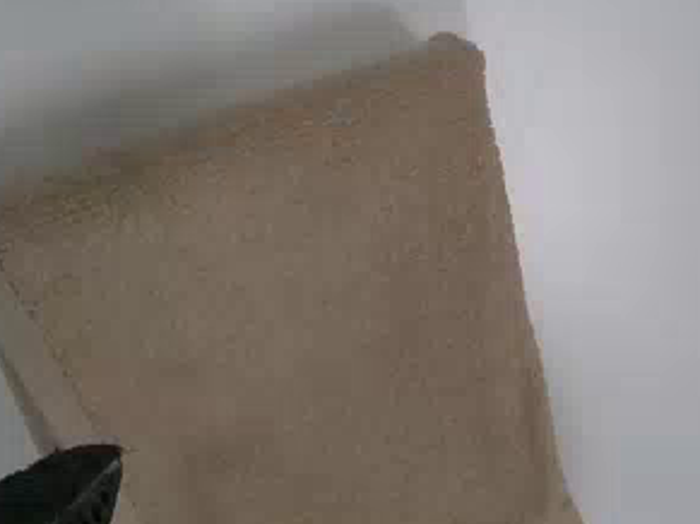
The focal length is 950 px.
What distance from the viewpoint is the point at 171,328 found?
31.3cm

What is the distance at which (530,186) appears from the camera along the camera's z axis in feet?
1.34

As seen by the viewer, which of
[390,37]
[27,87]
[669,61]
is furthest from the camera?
[669,61]

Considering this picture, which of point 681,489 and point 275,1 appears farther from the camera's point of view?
point 681,489

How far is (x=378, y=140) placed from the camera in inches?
12.61

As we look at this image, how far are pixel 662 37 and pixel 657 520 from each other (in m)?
0.32

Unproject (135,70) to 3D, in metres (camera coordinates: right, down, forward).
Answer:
(-0.065, -0.060, 0.303)

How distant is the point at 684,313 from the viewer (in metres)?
0.51

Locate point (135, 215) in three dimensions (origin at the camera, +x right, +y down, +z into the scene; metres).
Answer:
(-0.062, -0.014, 0.294)

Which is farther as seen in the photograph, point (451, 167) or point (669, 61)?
point (669, 61)

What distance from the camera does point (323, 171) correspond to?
12.41 inches

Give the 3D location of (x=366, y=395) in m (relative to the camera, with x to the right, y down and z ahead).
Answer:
(0.007, 0.049, 0.361)

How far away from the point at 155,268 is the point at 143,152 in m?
0.04

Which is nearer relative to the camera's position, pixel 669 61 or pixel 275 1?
pixel 275 1

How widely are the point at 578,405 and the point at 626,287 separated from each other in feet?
0.22

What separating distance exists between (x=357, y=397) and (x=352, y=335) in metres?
0.03

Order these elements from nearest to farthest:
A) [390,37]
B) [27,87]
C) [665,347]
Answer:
1. [27,87]
2. [390,37]
3. [665,347]

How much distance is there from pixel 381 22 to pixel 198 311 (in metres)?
0.12

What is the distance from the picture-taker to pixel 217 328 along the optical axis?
32.1 cm

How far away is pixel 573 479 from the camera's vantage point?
51.2 centimetres

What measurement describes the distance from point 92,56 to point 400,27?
4.28 inches

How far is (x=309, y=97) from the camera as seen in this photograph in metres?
0.32

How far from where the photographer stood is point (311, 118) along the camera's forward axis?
0.31 meters
